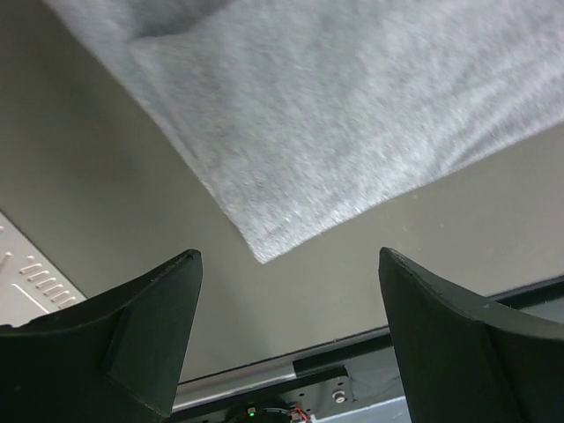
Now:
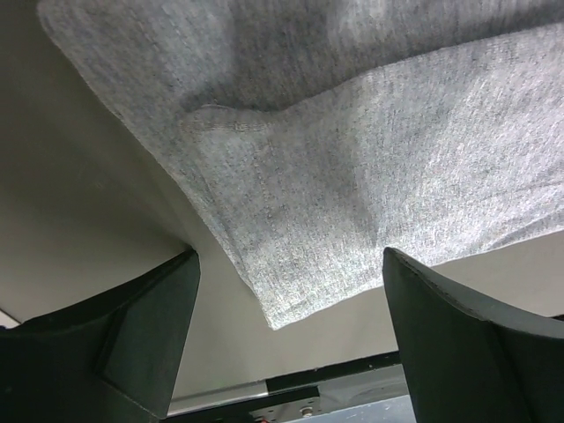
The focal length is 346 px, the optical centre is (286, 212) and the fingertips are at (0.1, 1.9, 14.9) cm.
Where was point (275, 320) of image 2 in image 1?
[257, 247]
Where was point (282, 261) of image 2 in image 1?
[247, 183]
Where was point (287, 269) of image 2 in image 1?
[254, 191]
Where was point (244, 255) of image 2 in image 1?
[210, 173]
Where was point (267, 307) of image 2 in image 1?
[244, 231]
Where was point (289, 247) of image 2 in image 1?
[250, 169]
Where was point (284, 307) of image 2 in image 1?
[260, 231]
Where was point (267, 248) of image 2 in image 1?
[229, 168]
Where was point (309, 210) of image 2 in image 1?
[256, 130]
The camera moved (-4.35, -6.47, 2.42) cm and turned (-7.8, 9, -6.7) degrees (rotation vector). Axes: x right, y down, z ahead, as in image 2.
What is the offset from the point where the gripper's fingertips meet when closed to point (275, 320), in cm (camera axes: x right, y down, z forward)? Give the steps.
Match in image 1: (257, 247)
Lens distortion: small
With the camera's turn undone = (257, 247) rotated by (7.8, -9, 6.7) degrees = (200, 193)
Shift in y = 193 - 320 = -127 px
Pixels from centre = 193 - 212 = -19 px
Depth = (focal length × move down - pixels from centre × move ahead) / shift = (346 × (-6.47) - (-19) × 2.42) / (-127) = (-2238.62 - (-45.98)) / (-127) = -2192.64 / (-127) = 17.3 cm
Right of the camera = (x - centre x) × depth / focal length = (275 - 286) × 17.3 / 346 = -0.6 cm
Down from the camera = (y - centre y) × depth / focal length = (320 - 212) × 17.3 / 346 = 5.4 cm
From the fingertips = (right, down, depth) - fingertips = (-0.6, 5.4, 17.3) - (0.1, 1.9, 14.9) = (-0.7, 3.5, 2.4) cm
Is that point where the fingertips would close? no
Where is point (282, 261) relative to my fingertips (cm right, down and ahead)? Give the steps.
Match in image 1: (247, 183)
Lens distortion: small
With the camera's turn undone = (247, 183) rotated by (7.8, -9, 6.7) degrees = (196, 125)
Shift in y = 125 - 261 = -136 px
Pixels from centre = 125 - 212 = -87 px
Depth = (focal length × move down - pixels from centre × move ahead) / shift = (346 × (-6.47) - (-87) × 2.42) / (-136) = (-2238.62 - (-210.54)) / (-136) = -2028.08 / (-136) = 14.9 cm
Right of the camera = (x - centre x) × depth / focal length = (282 - 286) × 14.9 / 346 = -0.2 cm
Down from the camera = (y - centre y) × depth / focal length = (261 - 212) × 14.9 / 346 = 2.1 cm
From the fingertips = (right, down, depth) - fingertips = (-0.2, 2.1, 14.9) - (0.1, 1.9, 14.9) = (-0.3, 0.2, 0.0) cm
Is that point where the fingertips would close? yes
